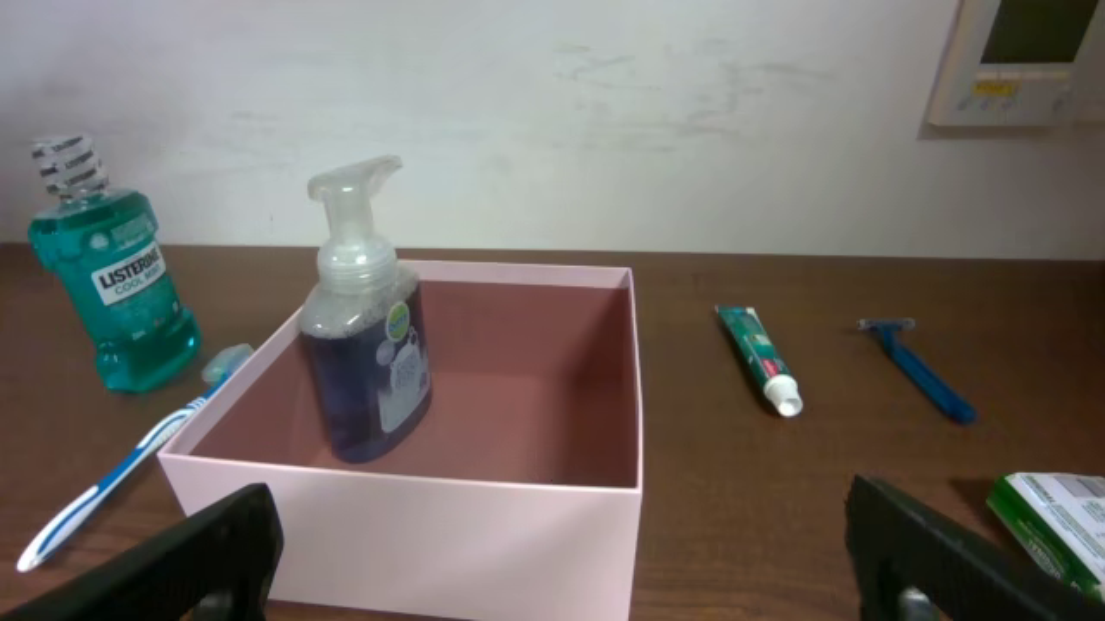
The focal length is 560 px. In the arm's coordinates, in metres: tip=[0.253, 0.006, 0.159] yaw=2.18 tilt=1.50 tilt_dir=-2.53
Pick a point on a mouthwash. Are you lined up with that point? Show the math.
Mouthwash: at (94, 242)
Where the gripper would land if it went straight down: below the picture
Error right in the picture ~ -0.296 m
Error up in the picture ~ 0.268 m
Picture right, in the arm's axes = (cos(yaw), sin(yaw)) = (cos(2.18), sin(2.18)) = (-0.572, 0.820)
Picture up, in the arm's axes = (-sin(yaw), cos(yaw)) = (-0.820, -0.572)
Move = error right * picture right + error up * picture up = -0.296 * (-0.572, 0.820) + 0.268 * (-0.820, -0.572) = (-0.050, -0.396) m
Target = tip + move = (0.253, 0.006) + (-0.050, -0.396) = (0.203, -0.390) m
Distance to move = sqrt((-0.050)**2 + (-0.396)**2) = 0.399 m
Lined up (within 0.02 m)? 0.399 >= 0.02, so no
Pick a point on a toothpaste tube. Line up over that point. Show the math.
Toothpaste tube: at (765, 363)
Where the gripper would land if it went straight down: below the picture
Error right in the picture ~ 0.155 m
Error up in the picture ~ 0.266 m
Picture right, in the arm's axes = (cos(yaw), sin(yaw)) = (cos(2.18), sin(2.18)) = (-0.572, 0.820)
Picture up, in the arm's axes = (-sin(yaw), cos(yaw)) = (-0.820, -0.572)
Move = error right * picture right + error up * picture up = 0.155 * (-0.572, 0.820) + 0.266 * (-0.820, -0.572) = (-0.307, -0.025) m
Target = tip + move = (0.253, 0.006) + (-0.307, -0.025) = (-0.054, -0.019) m
Distance to move = sqrt((-0.307)**2 + (-0.025)**2) = 0.308 m
Already lined up (within 0.02 m)? 0.308 >= 0.02, so no
